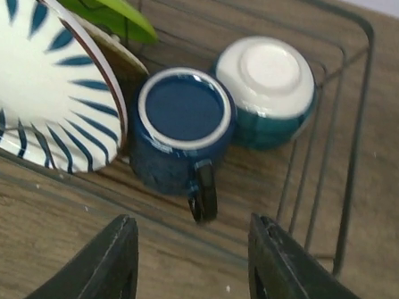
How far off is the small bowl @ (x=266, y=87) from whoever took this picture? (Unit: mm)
The estimated depth of the small bowl @ (x=266, y=87) from the camera is 313 millimetres.
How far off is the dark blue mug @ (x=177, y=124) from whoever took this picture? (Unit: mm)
The estimated depth of the dark blue mug @ (x=177, y=124) from the camera is 258 millimetres.
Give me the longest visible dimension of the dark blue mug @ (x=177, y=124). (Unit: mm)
The actual length of the dark blue mug @ (x=177, y=124) is close to 110 millimetres.
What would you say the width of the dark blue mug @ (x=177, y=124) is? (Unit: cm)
The width of the dark blue mug @ (x=177, y=124) is 7.0 centimetres.
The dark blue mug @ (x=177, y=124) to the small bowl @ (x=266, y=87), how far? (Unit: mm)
The distance separating the dark blue mug @ (x=177, y=124) and the small bowl @ (x=266, y=87) is roughly 101 millimetres.
